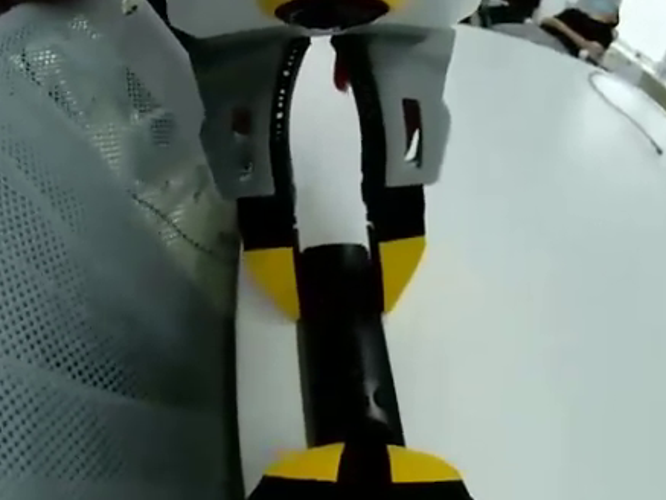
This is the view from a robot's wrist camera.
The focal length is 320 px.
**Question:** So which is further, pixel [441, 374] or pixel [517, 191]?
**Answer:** pixel [517, 191]

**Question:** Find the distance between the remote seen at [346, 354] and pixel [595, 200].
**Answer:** roughly 27.0 centimetres

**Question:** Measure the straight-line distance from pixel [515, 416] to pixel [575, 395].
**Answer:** roughly 4.4 centimetres

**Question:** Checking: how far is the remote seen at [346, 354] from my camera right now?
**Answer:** roughly 13.8 centimetres

